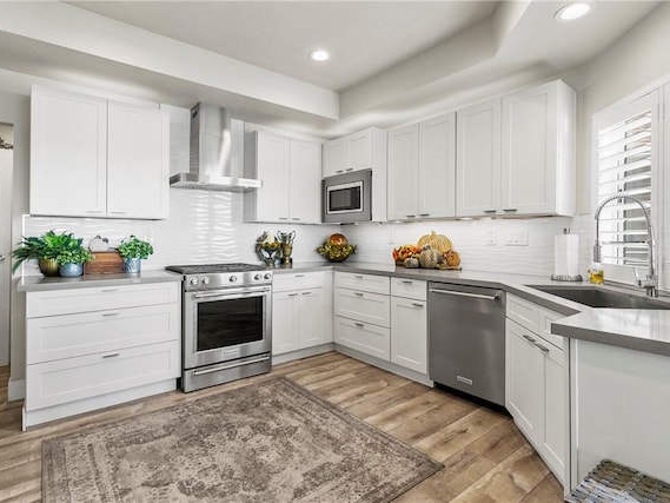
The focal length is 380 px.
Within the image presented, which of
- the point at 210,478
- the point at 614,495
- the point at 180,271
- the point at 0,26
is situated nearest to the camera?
the point at 614,495

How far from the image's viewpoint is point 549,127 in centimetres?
272

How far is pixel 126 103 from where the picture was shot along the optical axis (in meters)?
3.18

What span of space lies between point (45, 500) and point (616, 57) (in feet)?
13.2

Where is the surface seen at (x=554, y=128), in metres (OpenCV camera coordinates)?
(1.55, -0.87, 2.70)

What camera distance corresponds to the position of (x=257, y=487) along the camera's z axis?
1859 millimetres

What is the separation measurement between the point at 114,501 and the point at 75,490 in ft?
0.78

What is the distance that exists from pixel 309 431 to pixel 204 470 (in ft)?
2.19

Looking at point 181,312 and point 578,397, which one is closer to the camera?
point 578,397

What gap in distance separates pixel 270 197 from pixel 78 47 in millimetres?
1983

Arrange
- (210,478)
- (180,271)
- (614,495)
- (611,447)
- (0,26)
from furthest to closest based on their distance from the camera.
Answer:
1. (180,271)
2. (0,26)
3. (210,478)
4. (611,447)
5. (614,495)

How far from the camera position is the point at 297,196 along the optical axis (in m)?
4.25

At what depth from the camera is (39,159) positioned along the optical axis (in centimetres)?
271

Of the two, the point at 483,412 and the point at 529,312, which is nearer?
the point at 529,312

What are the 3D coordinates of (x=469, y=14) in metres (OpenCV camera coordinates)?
(0.91, -1.61, 2.58)

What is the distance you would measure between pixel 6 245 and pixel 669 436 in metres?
5.01

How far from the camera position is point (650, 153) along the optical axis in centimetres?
215

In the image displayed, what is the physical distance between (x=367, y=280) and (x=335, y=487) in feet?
6.68

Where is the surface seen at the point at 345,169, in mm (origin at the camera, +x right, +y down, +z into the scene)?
(115, -913, 4189)

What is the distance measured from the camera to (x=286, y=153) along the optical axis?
4162mm

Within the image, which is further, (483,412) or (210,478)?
(483,412)

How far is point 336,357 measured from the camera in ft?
13.0

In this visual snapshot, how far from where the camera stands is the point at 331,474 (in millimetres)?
1966
